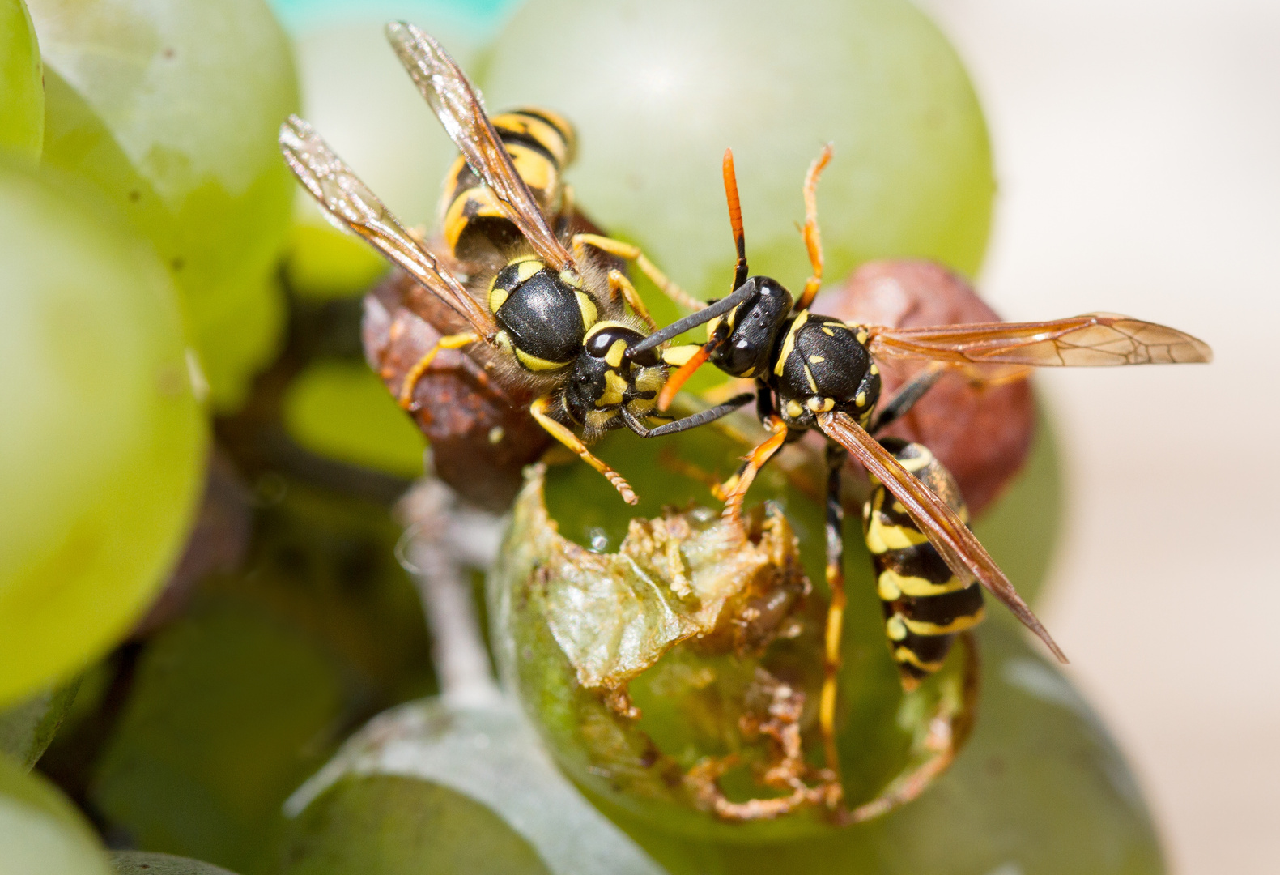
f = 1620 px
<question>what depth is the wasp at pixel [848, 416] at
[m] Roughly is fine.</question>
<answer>Maybe 0.05 meters.</answer>
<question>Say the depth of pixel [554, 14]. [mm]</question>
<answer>Depth: 58 millimeters.</answer>
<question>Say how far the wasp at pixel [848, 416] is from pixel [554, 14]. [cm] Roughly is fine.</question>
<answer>About 2 centimeters.</answer>
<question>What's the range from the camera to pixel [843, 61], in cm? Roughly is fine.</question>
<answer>About 5 centimeters.</answer>
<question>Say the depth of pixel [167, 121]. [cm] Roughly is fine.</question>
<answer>That's 5 centimeters.</answer>
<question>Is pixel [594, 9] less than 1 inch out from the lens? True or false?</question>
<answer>False</answer>
